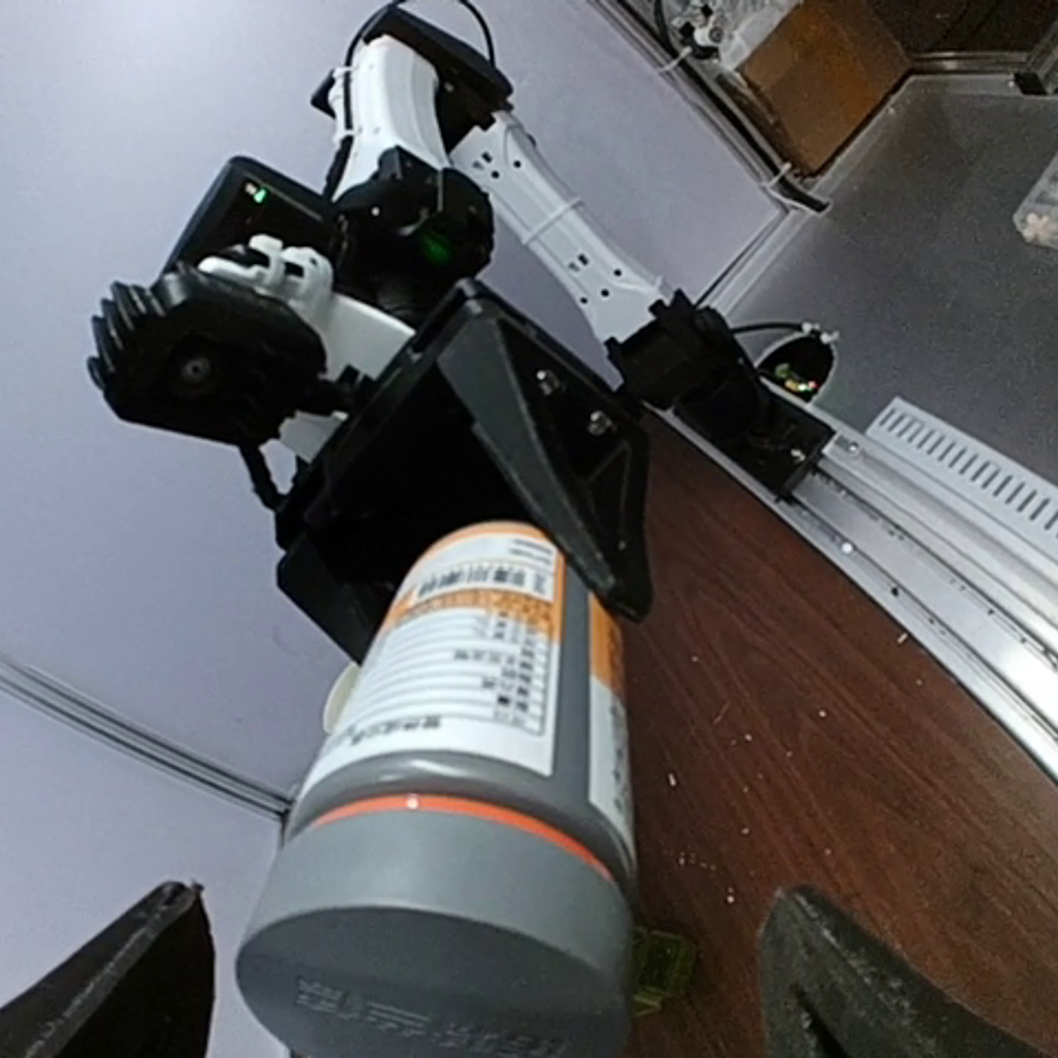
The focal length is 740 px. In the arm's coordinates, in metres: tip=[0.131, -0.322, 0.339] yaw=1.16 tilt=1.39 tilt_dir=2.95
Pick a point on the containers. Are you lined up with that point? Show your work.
Containers: pixel (660, 966)
Going straight down, the gripper lands at: (489, 936)
Error right in the picture ≈ -0.192 m (as if seen from straight overhead; perspective puts the point's pixel right of the landing spot)
Error up in the picture ≈ 0.097 m (as if seen from straight overhead; perspective puts the point's pixel below the landing spot)
Picture right, in the arm's axes = (cos(yaw), sin(yaw)) = (cos(1.16), sin(1.16)) = (0.399, 0.917)
Picture up, in the arm's axes = (-sin(yaw), cos(yaw)) = (-0.917, 0.399)
Move = error right × picture right + error up × picture up = -0.192 × (0.399, 0.917) + 0.097 × (-0.917, 0.399) = (-0.166, -0.137) m
Goal = tip + move = (0.131, -0.322) + (-0.166, -0.137) = (-0.035, -0.459) m
Distance to move = √((-0.166)² + (-0.137)²) = 0.215 m
Lined up (within 0.02 m)? 0.215 ≥ 0.02, so no
